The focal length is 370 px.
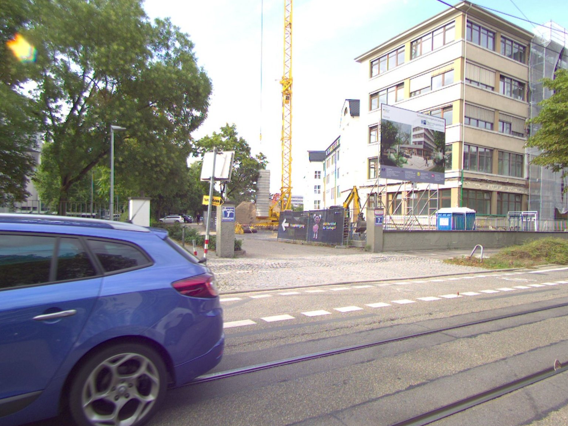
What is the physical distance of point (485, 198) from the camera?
39.3 metres

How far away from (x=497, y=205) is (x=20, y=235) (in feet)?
147

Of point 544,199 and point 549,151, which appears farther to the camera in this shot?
point 544,199

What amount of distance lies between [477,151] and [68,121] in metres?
42.0

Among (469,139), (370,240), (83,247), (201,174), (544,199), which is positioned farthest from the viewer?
(544,199)

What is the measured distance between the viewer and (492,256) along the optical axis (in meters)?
15.1

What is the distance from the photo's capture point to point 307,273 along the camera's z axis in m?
10.5

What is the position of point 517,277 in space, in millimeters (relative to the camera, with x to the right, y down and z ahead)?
(6450, 1711, 10484)

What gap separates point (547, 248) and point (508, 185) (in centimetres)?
2717

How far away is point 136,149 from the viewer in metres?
16.7

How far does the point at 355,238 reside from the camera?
19.3 m

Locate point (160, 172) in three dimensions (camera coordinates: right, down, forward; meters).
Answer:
(-6.02, -1.89, 17.46)

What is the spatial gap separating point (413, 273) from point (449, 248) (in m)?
8.37

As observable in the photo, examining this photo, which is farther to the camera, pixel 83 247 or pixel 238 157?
pixel 238 157

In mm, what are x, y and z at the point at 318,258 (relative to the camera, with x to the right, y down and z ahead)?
(1243, 1588, 13392)

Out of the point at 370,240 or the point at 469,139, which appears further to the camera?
the point at 469,139

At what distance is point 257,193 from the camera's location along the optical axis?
40.6m

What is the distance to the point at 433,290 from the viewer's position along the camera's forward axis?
8.00 m

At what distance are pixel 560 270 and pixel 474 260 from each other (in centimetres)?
258

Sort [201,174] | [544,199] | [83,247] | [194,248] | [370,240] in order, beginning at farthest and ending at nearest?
1. [544,199]
2. [370,240]
3. [201,174]
4. [194,248]
5. [83,247]

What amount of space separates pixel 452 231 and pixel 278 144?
2513 cm

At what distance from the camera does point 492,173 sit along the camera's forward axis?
38885mm

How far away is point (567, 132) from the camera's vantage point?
18931mm
